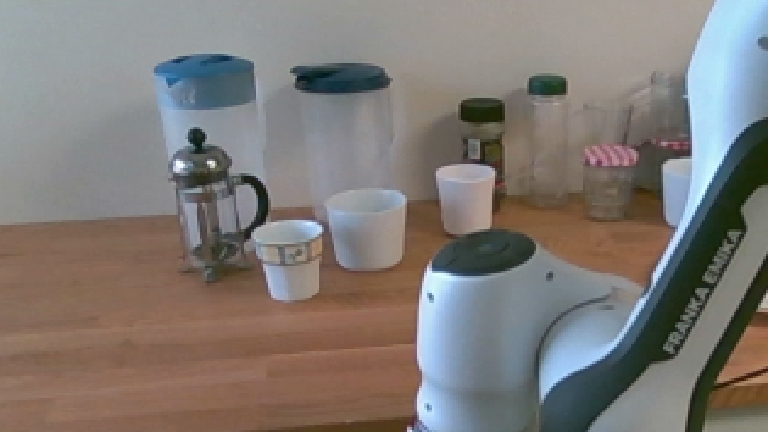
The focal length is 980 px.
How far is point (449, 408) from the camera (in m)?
0.682
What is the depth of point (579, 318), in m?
0.664
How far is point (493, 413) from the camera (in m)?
0.680
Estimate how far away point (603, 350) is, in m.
0.610
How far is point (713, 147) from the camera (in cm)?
56.2
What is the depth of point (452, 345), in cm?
65.4
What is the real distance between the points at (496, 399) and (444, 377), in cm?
3.8
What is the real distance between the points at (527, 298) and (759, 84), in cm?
20.0
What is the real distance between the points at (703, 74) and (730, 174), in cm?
7.4
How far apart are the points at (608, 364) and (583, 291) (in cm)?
9.2
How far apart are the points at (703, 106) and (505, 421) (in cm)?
25.4
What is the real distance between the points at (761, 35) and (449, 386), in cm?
30.1
